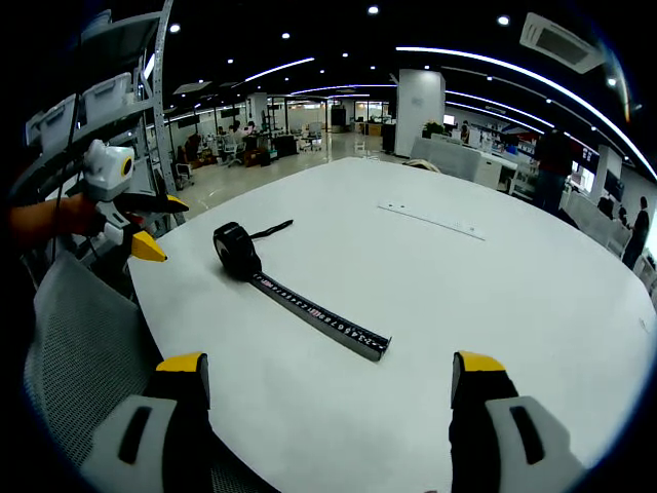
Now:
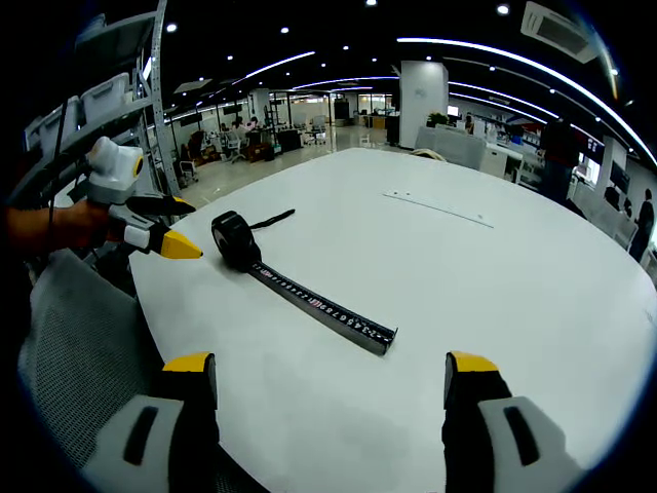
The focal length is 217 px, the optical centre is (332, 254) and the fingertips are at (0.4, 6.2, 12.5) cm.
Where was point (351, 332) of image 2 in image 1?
[348, 340]
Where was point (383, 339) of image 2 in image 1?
[377, 347]
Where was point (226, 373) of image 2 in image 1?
[224, 376]
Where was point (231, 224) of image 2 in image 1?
[234, 235]
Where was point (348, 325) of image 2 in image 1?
[345, 333]
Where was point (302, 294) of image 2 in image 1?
[301, 304]
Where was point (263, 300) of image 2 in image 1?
[263, 308]
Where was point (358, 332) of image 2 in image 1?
[355, 340]
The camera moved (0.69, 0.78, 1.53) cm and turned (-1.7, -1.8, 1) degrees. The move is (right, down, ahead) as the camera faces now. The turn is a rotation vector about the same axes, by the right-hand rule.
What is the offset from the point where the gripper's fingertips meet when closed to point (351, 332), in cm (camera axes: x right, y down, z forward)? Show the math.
In image 1: (348, 340)
Lens distortion: small
Without the rotation = (348, 340) rotated by (1.7, 1.8, -1) degrees = (356, 333)
Shift in x = 356 − 351 = 5 px, too small to triangulate
Depth by eye ≈ 22.1 cm
Right of the camera ≈ 2.1 cm
Down from the camera ≈ 8.4 cm
Offset = (right, down, depth) − fingertips = (2.1, 8.4, 22.1) − (0.4, 6.2, 12.5) = (1.7, 2.2, 9.6) cm
Between the fingers? no
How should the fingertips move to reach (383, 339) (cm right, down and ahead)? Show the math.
In image 1: (377, 347)
Lens distortion: small
Without the rotation = (377, 347) rotated by (1.7, 1.8, -1) degrees = (385, 339)
Shift in x = 385 − 383 = 2 px, too small to triangulate
Depth by eye ≈ 20.7 cm
Right of the camera ≈ 5.2 cm
Down from the camera ≈ 8.8 cm
Offset = (right, down, depth) − fingertips = (5.2, 8.8, 20.7) − (0.4, 6.2, 12.5) = (4.8, 2.6, 8.2) cm
Between the fingers? no
